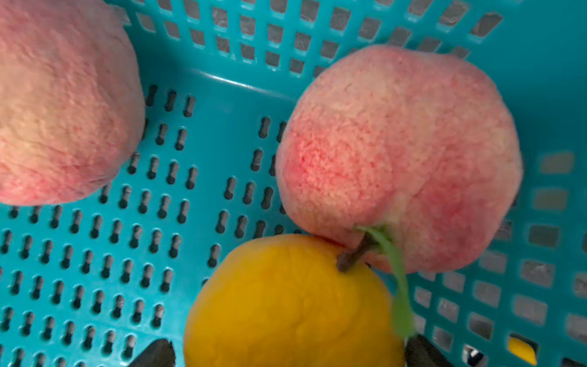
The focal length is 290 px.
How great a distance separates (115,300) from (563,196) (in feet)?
0.58

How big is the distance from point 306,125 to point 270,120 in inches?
2.34

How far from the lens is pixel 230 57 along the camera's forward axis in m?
0.13

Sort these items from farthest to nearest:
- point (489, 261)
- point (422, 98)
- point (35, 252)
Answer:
point (35, 252)
point (489, 261)
point (422, 98)

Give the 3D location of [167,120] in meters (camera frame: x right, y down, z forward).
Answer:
(-0.059, -0.027, 0.139)

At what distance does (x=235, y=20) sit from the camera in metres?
0.11

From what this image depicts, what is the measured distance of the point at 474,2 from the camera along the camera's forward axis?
9.1 cm

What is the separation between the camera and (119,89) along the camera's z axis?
9.8cm

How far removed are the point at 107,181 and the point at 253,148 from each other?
62 mm

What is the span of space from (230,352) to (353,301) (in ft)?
0.12

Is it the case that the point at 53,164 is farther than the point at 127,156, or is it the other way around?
the point at 127,156

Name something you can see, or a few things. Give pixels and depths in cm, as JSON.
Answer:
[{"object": "pink peach", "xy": [398, 155], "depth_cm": 7.7}, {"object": "yellow peach", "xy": [292, 329], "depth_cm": 7.5}]

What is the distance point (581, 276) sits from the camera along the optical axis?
85 millimetres

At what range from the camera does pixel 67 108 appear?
85mm

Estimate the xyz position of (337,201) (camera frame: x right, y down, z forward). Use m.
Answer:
(0.012, 0.005, 0.083)

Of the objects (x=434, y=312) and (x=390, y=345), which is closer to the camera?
(x=390, y=345)

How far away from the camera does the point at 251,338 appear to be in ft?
0.24

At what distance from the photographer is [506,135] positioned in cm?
8.1
